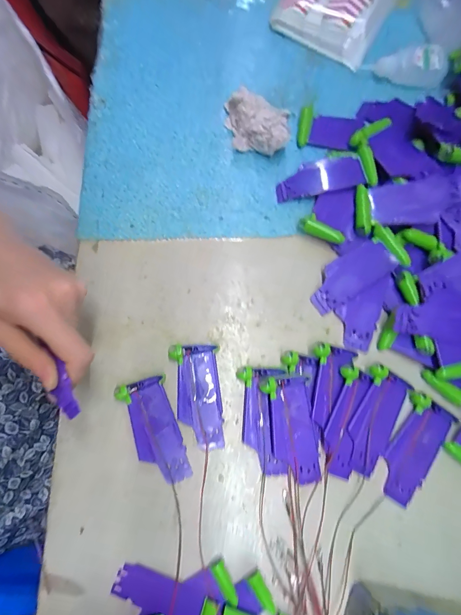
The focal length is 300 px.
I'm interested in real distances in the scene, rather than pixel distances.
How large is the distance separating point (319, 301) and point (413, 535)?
21.1 centimetres

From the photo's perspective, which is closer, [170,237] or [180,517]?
[180,517]

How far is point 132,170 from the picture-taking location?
0.310m

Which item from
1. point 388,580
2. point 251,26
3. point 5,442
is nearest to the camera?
point 388,580

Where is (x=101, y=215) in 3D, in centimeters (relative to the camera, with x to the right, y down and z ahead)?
(-12.6, -8.4, 29.5)

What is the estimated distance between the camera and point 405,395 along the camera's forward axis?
25.8cm

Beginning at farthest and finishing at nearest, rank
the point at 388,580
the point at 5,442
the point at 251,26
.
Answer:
the point at 251,26 → the point at 5,442 → the point at 388,580

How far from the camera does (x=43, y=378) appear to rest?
0.193 meters

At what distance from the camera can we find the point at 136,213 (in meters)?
0.299

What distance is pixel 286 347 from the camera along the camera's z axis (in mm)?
272

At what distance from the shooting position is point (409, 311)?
259mm

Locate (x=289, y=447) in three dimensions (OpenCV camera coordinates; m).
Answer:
(0.048, 0.119, 0.238)

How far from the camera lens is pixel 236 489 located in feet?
0.760

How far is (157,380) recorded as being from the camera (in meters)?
0.249

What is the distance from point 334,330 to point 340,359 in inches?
1.14

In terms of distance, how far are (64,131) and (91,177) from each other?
0.388m

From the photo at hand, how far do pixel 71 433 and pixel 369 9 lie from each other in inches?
19.95

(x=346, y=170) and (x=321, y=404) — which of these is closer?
(x=321, y=404)

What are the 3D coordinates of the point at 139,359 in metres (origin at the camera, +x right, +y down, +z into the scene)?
(-0.082, 0.050, 0.256)

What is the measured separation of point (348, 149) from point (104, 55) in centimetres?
27.9

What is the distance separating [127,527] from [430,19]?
59.1 centimetres

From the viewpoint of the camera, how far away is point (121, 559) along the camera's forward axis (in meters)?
0.209
